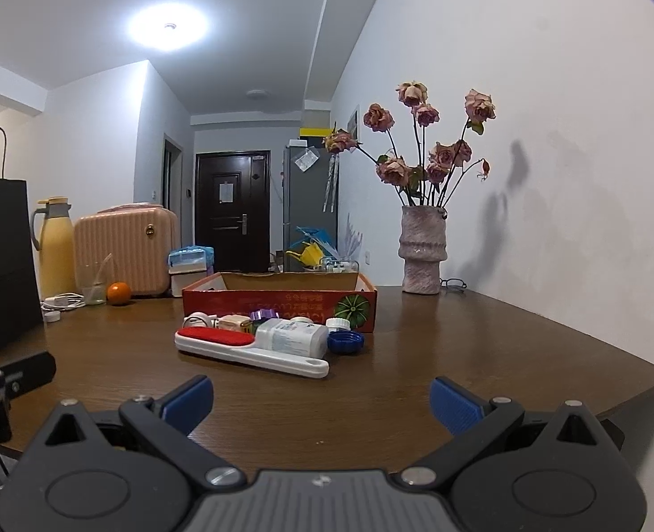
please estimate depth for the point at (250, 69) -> approximately 125.4 inches
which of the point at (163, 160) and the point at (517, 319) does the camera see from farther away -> the point at (163, 160)
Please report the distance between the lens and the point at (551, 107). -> approximately 22.5 inches
